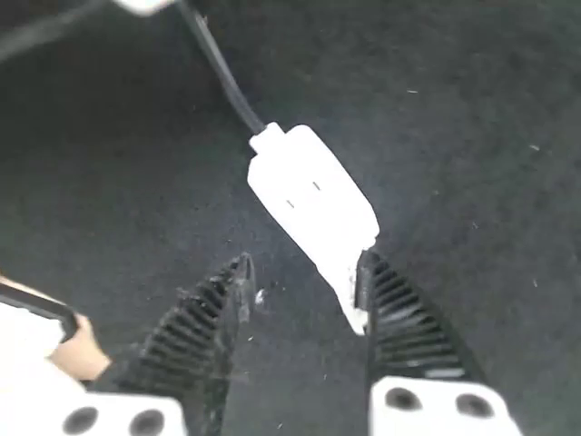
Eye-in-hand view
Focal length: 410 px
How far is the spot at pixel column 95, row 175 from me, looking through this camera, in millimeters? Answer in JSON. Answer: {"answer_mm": 165}
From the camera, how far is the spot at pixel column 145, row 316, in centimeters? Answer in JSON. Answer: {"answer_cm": 19.7}
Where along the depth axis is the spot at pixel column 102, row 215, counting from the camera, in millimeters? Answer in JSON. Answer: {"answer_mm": 172}
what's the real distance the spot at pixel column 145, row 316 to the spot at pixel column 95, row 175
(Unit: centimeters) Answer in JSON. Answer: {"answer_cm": 7.3}
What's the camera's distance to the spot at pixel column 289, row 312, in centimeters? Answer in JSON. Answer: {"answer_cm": 19.5}
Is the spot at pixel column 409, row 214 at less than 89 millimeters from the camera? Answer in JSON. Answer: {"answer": false}
